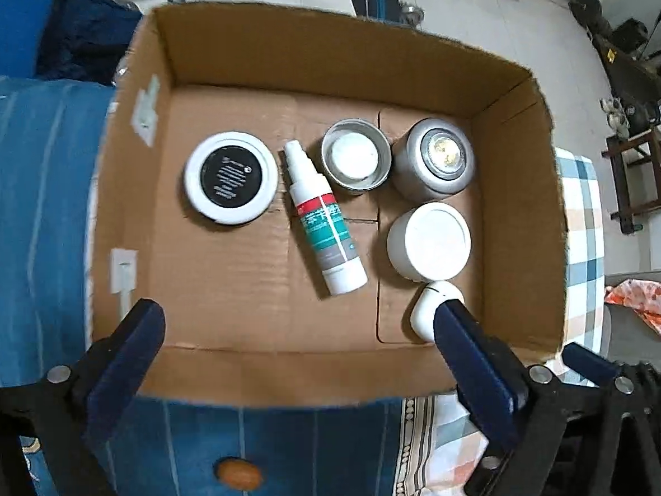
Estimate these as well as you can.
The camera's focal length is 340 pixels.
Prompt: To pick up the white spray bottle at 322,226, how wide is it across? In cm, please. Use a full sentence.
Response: For the white spray bottle at 322,226, the width is 3.2 centimetres.

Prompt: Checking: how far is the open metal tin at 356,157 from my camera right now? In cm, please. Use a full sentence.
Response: The z-distance from the camera to the open metal tin at 356,157 is 28.1 centimetres.

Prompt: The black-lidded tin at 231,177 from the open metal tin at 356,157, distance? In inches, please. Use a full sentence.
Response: Between the black-lidded tin at 231,177 and the open metal tin at 356,157, the distance is 4.1 inches.

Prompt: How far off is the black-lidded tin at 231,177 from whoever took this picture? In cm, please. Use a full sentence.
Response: In this image, the depth of the black-lidded tin at 231,177 is roughly 25.5 centimetres.

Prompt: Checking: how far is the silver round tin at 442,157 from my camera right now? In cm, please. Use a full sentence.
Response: The silver round tin at 442,157 has a depth from the camera of 25.8 centimetres.

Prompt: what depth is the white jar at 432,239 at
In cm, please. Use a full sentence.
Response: The camera is separated from the white jar at 432,239 by 25.9 centimetres.

